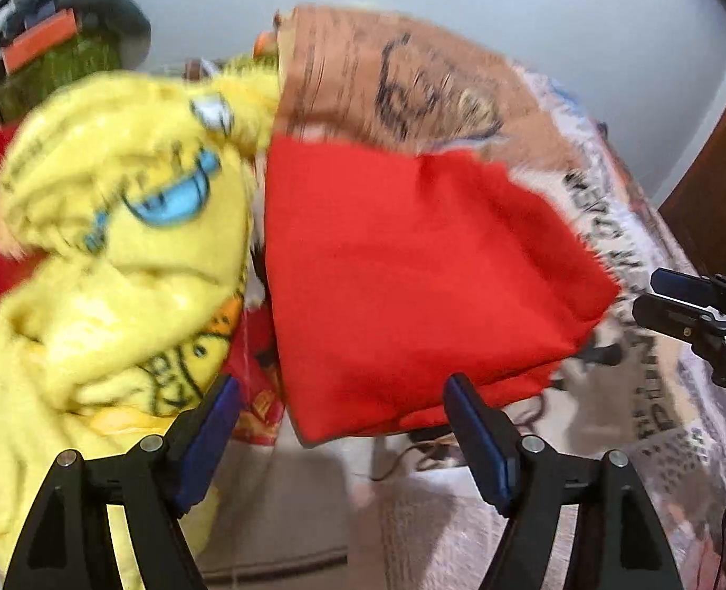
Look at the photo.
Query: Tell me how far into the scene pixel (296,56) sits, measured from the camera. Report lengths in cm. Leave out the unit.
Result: 25.7
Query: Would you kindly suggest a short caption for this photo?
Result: Robot gripper facing folded red cloth
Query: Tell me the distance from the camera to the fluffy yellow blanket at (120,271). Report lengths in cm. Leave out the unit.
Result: 14.5
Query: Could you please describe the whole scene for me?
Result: A folded piece of bright red fabric lies on a patterned cloth covering, with a bunched-up fluffy yellow textile to its left. Black gripper fingers with dark blue pads reach in from the bottom of the view, and part of another gripper shows at the right edge. A plain, pale wall is visible behind.
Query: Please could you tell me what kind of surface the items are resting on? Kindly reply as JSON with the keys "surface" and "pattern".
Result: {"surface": "fabric covering", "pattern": "multicoloured print with lettering"}
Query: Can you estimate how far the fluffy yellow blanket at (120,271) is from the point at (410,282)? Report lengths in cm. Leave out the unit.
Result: 17.0
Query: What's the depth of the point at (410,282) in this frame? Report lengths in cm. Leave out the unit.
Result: 18.7
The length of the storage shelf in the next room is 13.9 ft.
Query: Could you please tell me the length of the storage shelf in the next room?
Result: 13.9 ft
